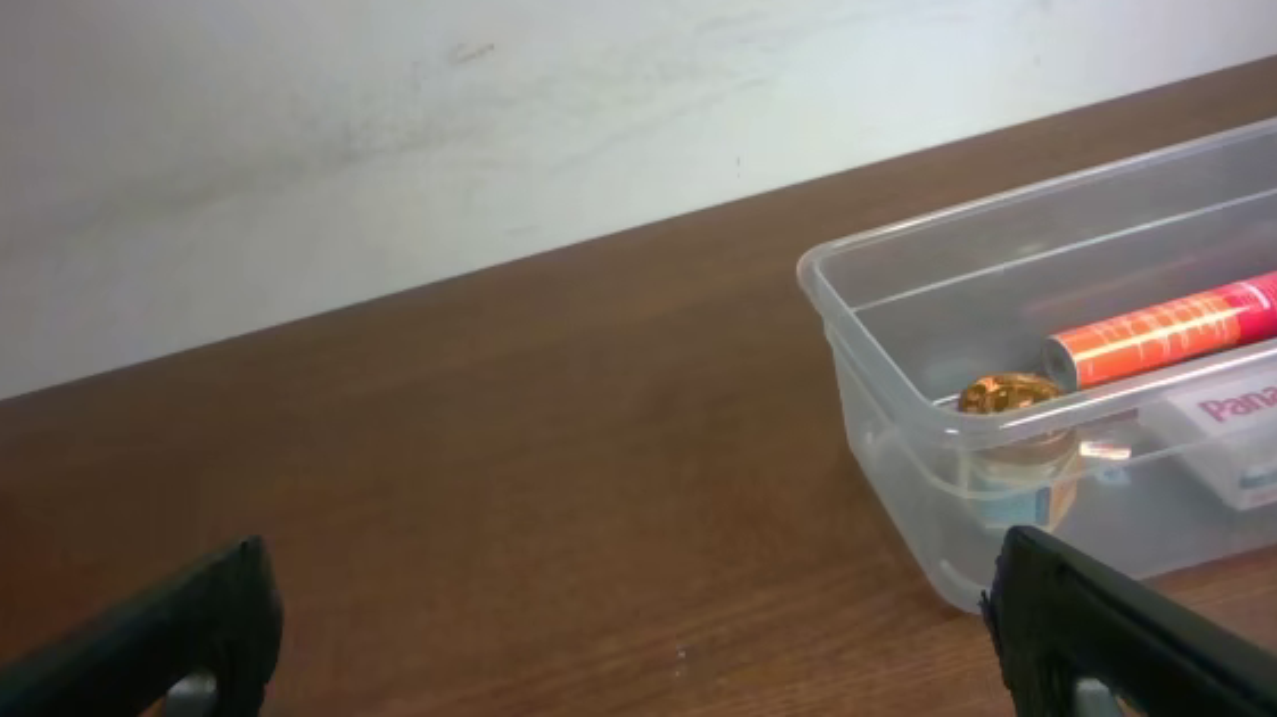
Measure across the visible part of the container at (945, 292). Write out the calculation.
Physical size ≈ 16.0 cm
Opposite edges: (1079, 174), (1186, 565)
Apparent size = √((1186 - 1079)² + (565 - 174)²) = 405 px
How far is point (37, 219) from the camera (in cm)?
56.4
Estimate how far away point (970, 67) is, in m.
0.603
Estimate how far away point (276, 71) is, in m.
0.537
